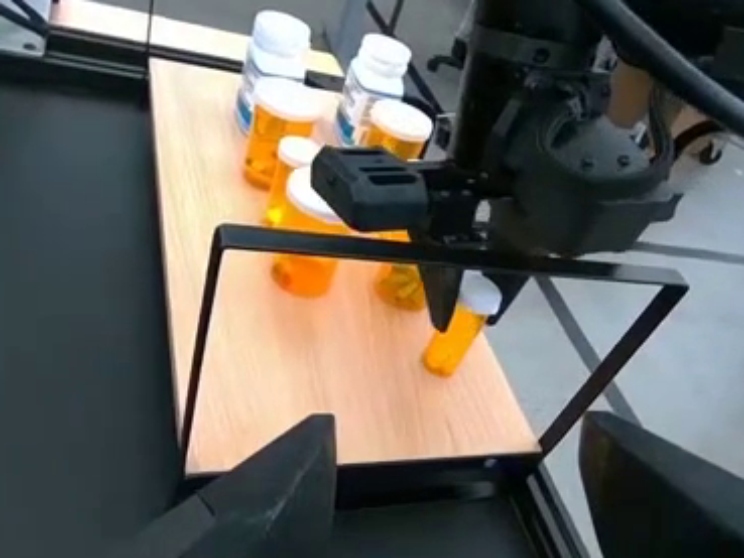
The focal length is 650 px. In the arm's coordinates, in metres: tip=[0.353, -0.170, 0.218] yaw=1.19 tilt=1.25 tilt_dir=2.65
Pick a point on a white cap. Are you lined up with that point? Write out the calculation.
White cap: pixel (394, 113)
Where the gripper would land if lowered straight down: below the picture
Error right in the picture ≈ 0.021 m
Error up in the picture ≈ 0.379 m
Picture right, in the arm's axes = (cos(yaw), sin(yaw)) = (cos(1.19), sin(1.19)) = (0.372, 0.928)
Picture up, in the arm's axes = (-sin(yaw), cos(yaw)) = (-0.928, 0.372)
Move = error right × picture right + error up × picture up = 0.021 × (0.372, 0.928) + 0.379 × (-0.928, 0.372) = (-0.344, 0.160) m
Target = tip + move = (0.353, -0.170) + (-0.344, 0.160) = (0.009, -0.010) m
Length of the move = √((-0.344)² + 0.160²) = 0.379 m
Lined up (within 0.02 m)? 0.379 ≥ 0.02, so no
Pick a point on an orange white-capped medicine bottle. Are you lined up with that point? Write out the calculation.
Orange white-capped medicine bottle: pixel (478, 305)
Where the gripper would land if lowered straight down: below the picture
Error right in the picture ≈ 0.077 m
Error up in the picture ≈ 0.206 m
Picture right, in the arm's axes = (cos(yaw), sin(yaw)) = (cos(1.19), sin(1.19)) = (0.372, 0.928)
Picture up, in the arm's axes = (-sin(yaw), cos(yaw)) = (-0.928, 0.372)
Move = error right × picture right + error up × picture up = 0.077 × (0.372, 0.928) + 0.206 × (-0.928, 0.372) = (-0.163, 0.148) m
Target = tip + move = (0.353, -0.170) + (-0.163, 0.148) = (0.190, -0.022) m
Length of the move = √((-0.163)² + 0.148²) = 0.220 m
Lined up (within 0.02 m)? 0.220 ≥ 0.02, so no
